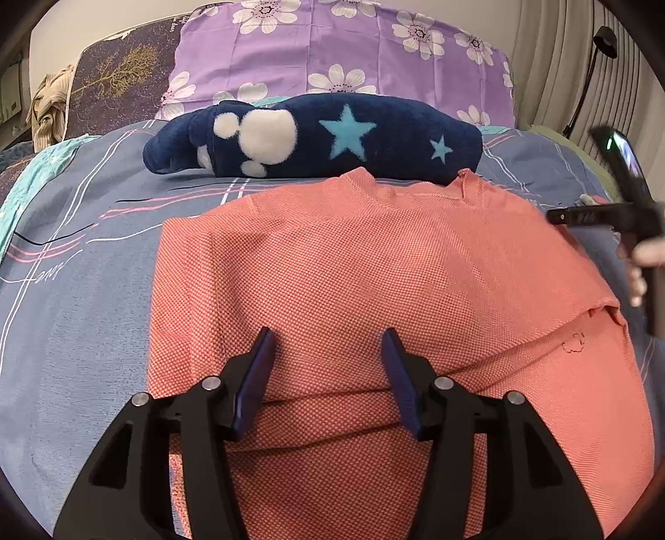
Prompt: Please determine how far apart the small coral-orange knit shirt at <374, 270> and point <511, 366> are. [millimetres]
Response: It's about 99 mm.

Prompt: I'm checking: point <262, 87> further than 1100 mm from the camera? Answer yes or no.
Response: no

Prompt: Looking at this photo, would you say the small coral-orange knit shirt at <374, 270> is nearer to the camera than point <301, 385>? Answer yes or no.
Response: no

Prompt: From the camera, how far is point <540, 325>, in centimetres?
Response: Somewhere near 12.8 cm.

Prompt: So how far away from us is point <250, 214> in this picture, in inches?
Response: It's 6.6 in away.

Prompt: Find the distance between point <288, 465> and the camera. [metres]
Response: 0.075 m.

